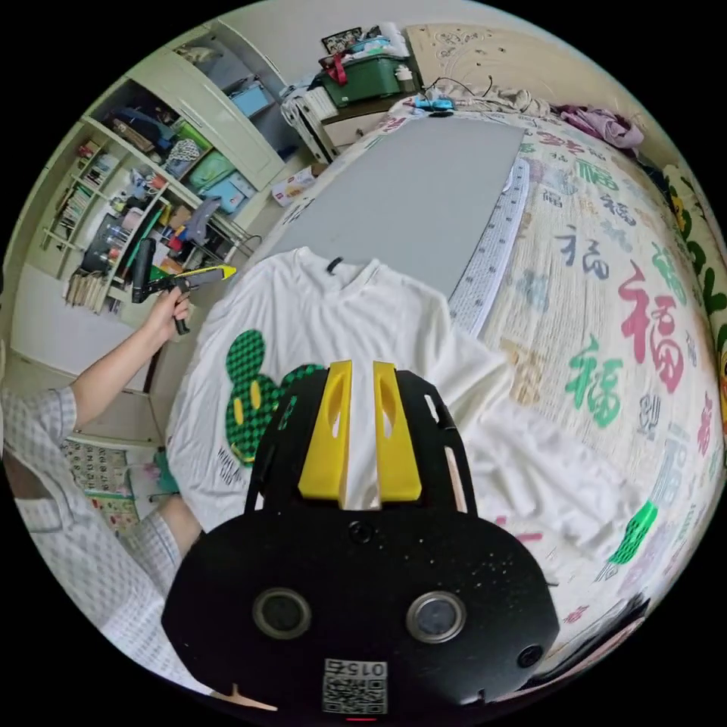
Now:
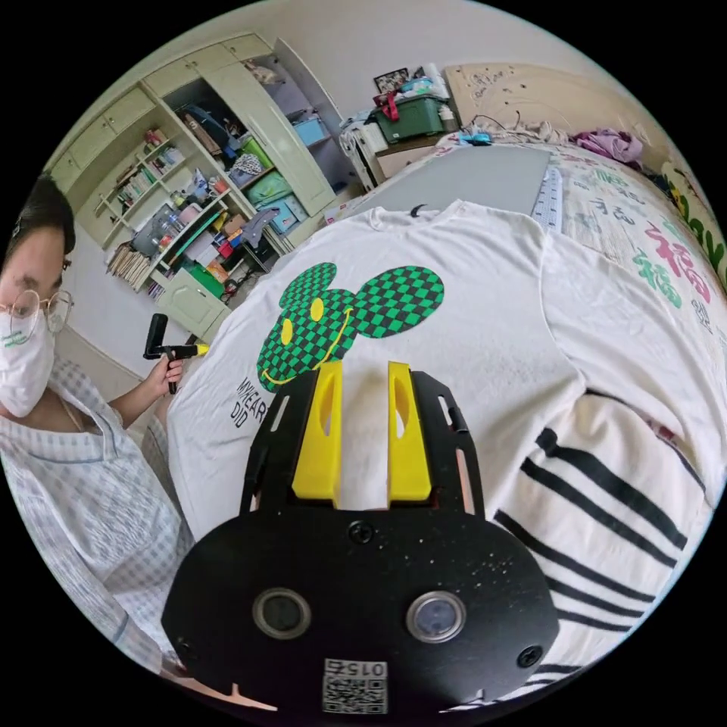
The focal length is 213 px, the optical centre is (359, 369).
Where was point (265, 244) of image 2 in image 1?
[213, 233]
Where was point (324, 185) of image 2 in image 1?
[271, 155]
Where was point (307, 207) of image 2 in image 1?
[254, 182]
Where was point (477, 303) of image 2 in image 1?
[359, 431]
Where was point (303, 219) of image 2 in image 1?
[251, 195]
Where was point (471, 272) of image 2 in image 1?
[362, 391]
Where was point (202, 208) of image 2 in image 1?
[143, 210]
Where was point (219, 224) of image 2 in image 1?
[164, 219]
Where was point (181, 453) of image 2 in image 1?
[190, 499]
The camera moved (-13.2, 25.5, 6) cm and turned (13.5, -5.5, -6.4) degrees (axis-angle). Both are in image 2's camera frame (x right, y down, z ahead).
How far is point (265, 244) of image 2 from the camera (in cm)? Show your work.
Same point in image 1: (213, 233)
Lens distortion: too large to triangulate
Estimated depth ~ 197.4 cm
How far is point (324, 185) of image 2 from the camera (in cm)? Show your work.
Same point in image 1: (271, 155)
Lens distortion: too large to triangulate
Estimated depth ~ 213.4 cm
